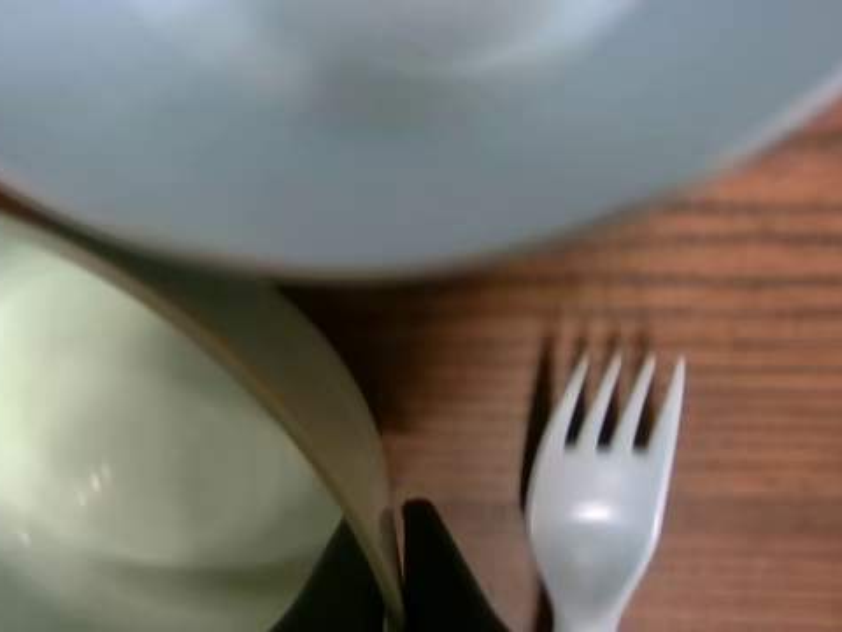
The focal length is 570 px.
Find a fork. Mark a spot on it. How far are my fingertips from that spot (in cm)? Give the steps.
Where the fingertips would meet: at (392, 519), depth ≈ 9.5 cm
Fork: at (597, 483), depth ≈ 10.3 cm
Forward = object depth - fingertip depth = 10.3 - 9.5 = 0.8 cm
Right of the fingertips ≈ 3.7 cm
Down from the fingertips ≈ -0.4 cm
Straight-line distance = sqrt(forward^2 + right^2 + down^2) = sqrt(0.8^2 + 3.7^2 + (-0.4)^2) = 3.8 cm
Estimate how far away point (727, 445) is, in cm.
10.5
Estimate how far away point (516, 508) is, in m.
0.115
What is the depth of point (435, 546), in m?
0.073
